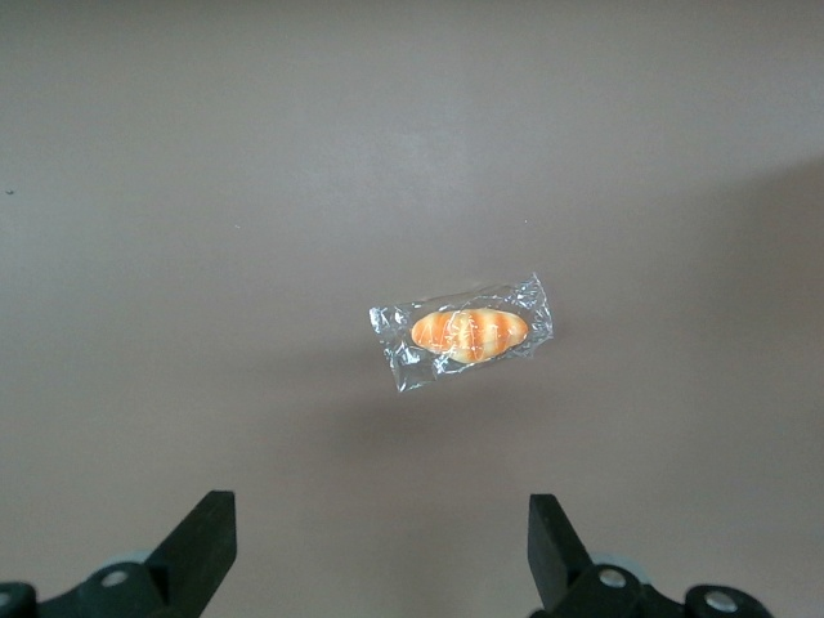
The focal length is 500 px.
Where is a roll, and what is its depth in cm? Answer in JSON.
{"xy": [469, 332], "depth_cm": 55.8}
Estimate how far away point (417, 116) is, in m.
0.551
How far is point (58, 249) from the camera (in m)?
0.571
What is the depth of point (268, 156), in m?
0.557
